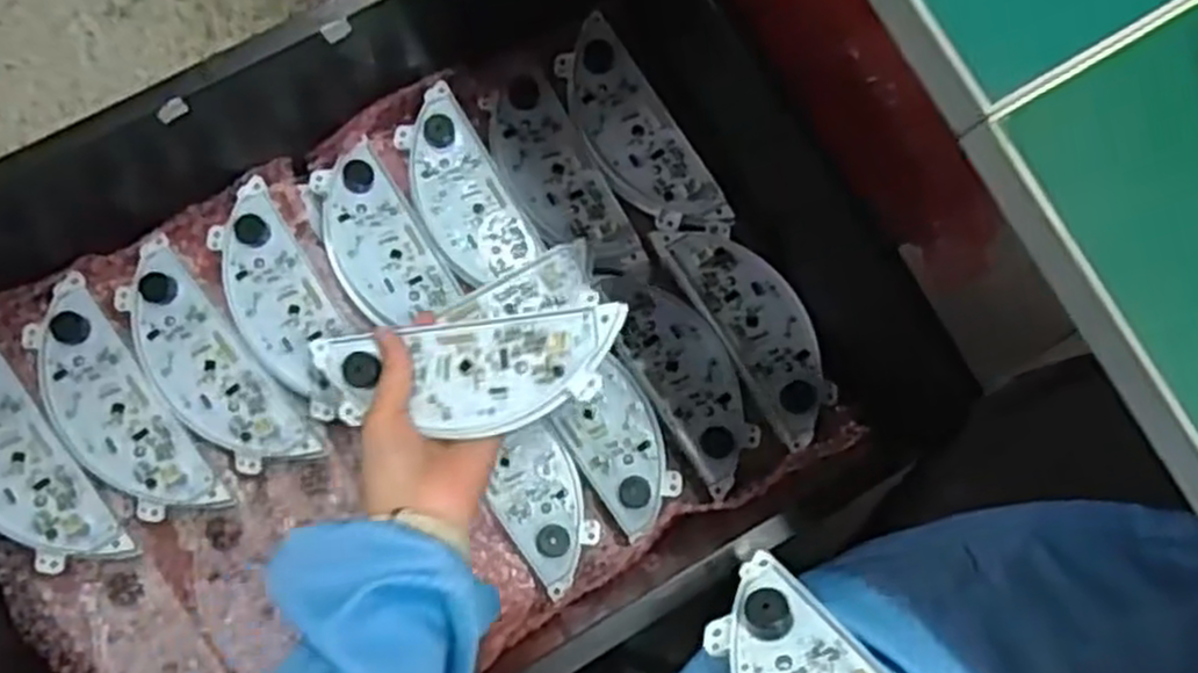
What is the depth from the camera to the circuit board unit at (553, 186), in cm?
64.5
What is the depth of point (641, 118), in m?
0.649
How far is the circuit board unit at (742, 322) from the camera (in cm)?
63.3
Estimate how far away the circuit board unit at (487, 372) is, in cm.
51.8
